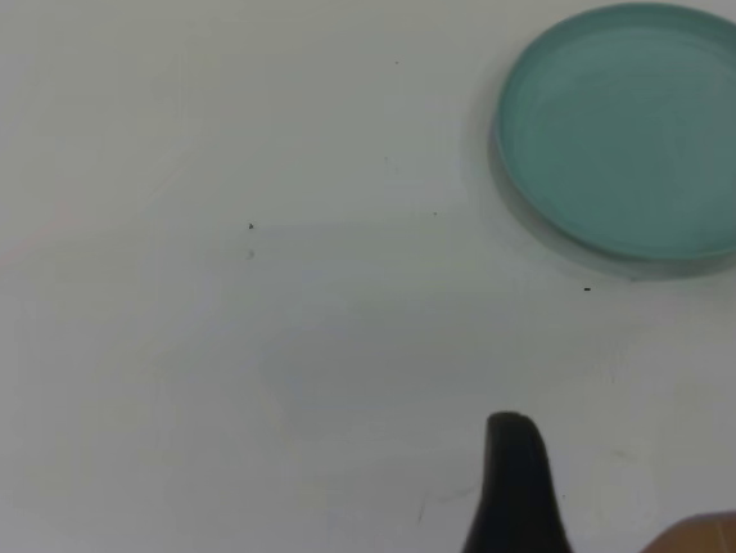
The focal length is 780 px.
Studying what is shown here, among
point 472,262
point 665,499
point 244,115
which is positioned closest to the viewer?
point 665,499

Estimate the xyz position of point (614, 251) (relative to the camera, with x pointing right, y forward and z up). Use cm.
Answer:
(14.8, 47.0, 1.5)

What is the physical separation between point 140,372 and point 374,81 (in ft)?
0.831

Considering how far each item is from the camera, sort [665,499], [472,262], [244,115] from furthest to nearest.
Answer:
1. [244,115]
2. [472,262]
3. [665,499]

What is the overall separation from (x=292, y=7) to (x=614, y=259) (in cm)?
30.5

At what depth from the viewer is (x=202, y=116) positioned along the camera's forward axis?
0.555 metres

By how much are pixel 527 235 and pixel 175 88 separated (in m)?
0.271

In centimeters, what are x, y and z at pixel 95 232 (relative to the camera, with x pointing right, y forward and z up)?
(-17.5, 51.7, 2.9)

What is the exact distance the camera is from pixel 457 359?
17.97 inches

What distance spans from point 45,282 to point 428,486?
27.0 centimetres

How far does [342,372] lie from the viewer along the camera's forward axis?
0.460 m

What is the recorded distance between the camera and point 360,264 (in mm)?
491

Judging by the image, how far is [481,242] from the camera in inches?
19.33

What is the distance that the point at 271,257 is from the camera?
49.8cm

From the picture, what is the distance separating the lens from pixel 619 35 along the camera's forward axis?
55.5cm

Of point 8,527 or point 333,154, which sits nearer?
point 8,527

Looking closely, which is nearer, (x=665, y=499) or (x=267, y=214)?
(x=665, y=499)

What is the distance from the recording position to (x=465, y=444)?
43.3 cm

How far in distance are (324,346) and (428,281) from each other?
0.075 m

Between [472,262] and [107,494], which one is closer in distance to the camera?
[107,494]

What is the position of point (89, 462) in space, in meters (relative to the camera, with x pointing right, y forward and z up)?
(-0.155, 0.447, -0.104)

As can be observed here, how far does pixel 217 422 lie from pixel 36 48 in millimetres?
331

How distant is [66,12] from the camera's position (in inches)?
24.11
